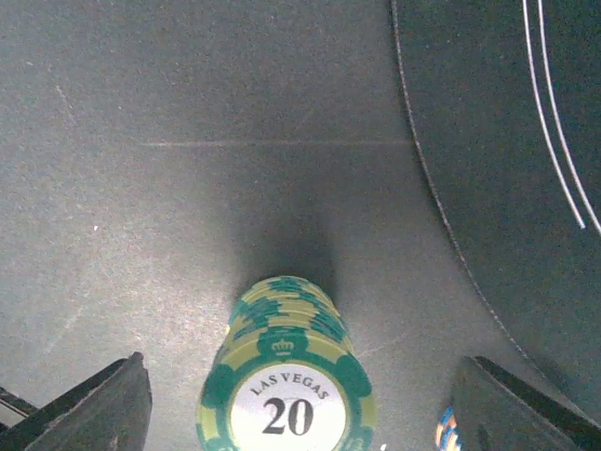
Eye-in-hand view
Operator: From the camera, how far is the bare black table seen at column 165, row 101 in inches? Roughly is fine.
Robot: 6 inches
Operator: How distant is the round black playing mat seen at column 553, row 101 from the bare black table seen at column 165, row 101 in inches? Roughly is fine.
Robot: 5 inches
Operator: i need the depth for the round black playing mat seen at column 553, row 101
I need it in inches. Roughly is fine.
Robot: 6 inches
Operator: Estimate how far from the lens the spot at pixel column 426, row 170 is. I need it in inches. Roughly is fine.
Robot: 6 inches
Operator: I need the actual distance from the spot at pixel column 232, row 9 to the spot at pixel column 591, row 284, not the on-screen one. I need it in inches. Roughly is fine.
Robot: 7 inches
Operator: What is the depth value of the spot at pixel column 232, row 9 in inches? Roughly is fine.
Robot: 6 inches
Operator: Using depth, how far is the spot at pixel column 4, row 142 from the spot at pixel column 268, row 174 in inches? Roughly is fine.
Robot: 4 inches
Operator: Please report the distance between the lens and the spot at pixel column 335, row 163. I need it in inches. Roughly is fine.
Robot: 6 inches
